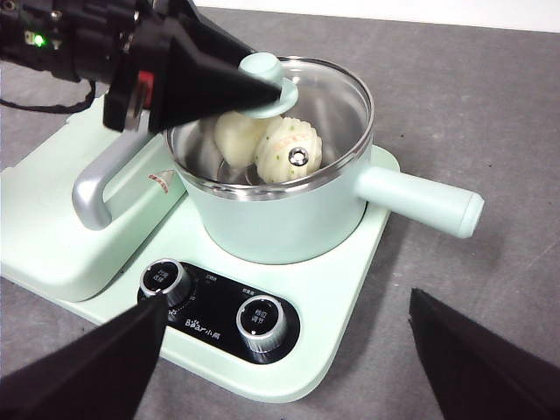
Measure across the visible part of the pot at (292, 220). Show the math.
Actual size ≈ 16.0 cm
Edge pixels: (308, 59), (335, 246)
Apparent size = √((335 − 308)² + (246 − 59)²) = 189 px
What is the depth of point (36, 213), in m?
0.340
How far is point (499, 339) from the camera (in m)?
0.089
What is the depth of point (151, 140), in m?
0.367
